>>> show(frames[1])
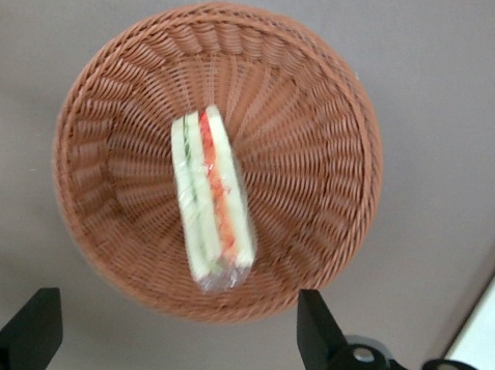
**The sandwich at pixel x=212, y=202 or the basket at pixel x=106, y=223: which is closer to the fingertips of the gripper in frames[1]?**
the sandwich

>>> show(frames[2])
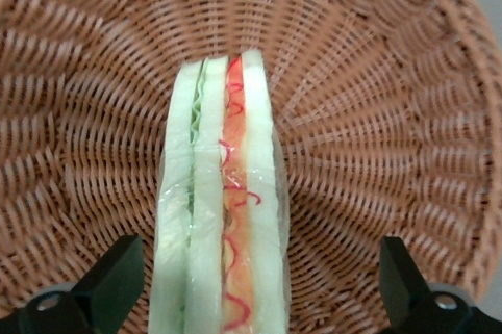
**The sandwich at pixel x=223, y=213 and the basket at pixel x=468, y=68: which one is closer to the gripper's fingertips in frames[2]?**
the sandwich

